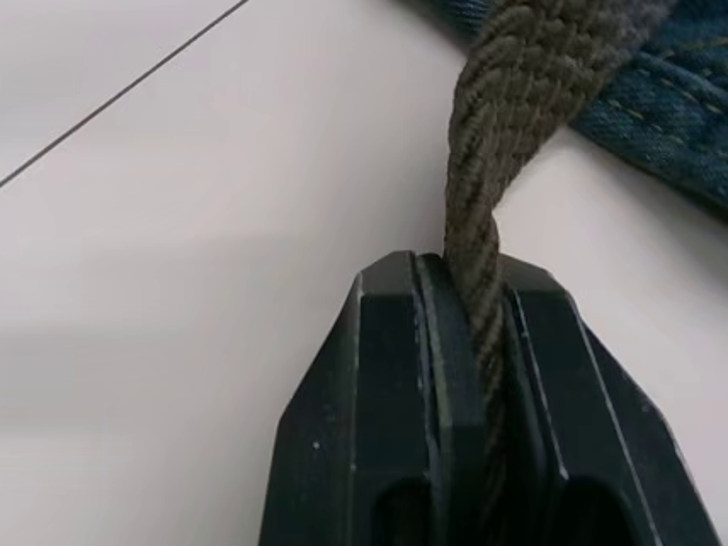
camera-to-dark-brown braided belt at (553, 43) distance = 8.7 cm
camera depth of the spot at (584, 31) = 9.0 cm
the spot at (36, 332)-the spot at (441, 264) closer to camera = The spot at (441, 264)
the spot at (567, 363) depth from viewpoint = 6.4 cm
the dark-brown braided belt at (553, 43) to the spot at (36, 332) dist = 9.0 cm
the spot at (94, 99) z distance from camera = 12.6 cm
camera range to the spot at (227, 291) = 11.0 cm
